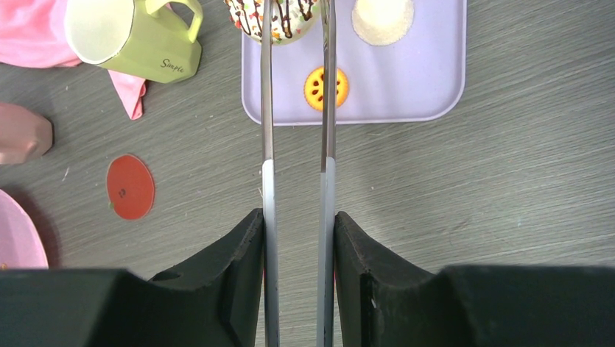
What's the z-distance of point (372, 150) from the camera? Somewhere near 12.6 inches.
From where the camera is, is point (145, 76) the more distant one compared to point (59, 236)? No
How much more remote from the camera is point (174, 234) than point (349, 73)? by 2.9 inches
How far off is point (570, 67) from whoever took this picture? It's about 10.5 inches away.
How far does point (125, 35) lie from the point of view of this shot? It's 10.7 inches away.
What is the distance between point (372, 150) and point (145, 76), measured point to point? Just about 9.6 inches.
